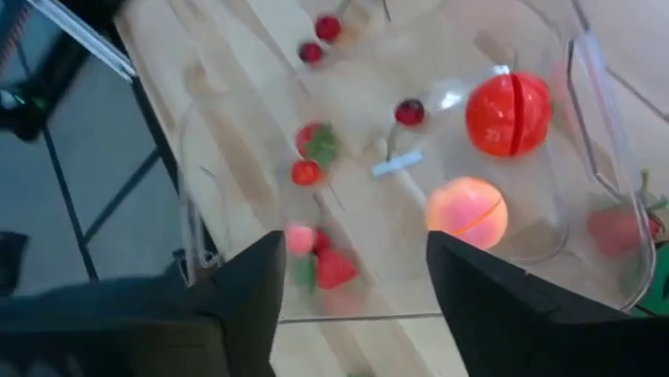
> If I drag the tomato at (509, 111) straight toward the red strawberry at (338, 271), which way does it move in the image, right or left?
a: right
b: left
b
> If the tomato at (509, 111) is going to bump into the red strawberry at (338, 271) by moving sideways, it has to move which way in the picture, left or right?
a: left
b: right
a
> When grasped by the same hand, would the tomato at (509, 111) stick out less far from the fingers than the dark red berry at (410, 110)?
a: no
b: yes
a
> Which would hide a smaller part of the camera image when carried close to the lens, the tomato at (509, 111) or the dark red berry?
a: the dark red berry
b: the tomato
a
